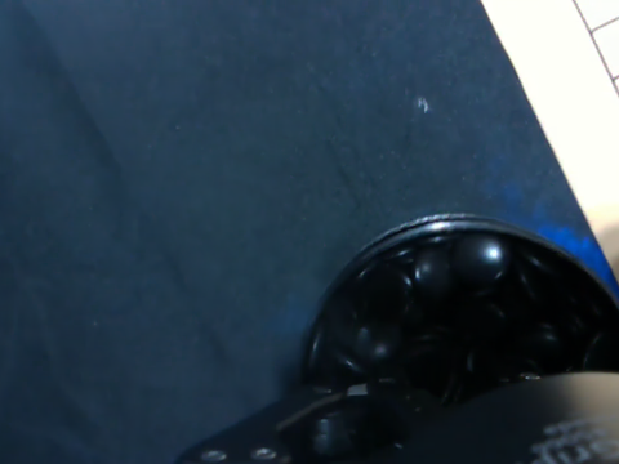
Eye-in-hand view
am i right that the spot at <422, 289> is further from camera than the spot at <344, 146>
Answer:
no
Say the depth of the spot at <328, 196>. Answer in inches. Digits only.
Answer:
10.6
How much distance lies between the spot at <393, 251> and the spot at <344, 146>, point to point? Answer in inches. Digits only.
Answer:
2.5
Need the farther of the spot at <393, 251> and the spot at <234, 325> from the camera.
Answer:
spot at <234, 325>
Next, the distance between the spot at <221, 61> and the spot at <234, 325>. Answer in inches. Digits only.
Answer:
4.9
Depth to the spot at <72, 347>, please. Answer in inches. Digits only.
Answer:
11.5
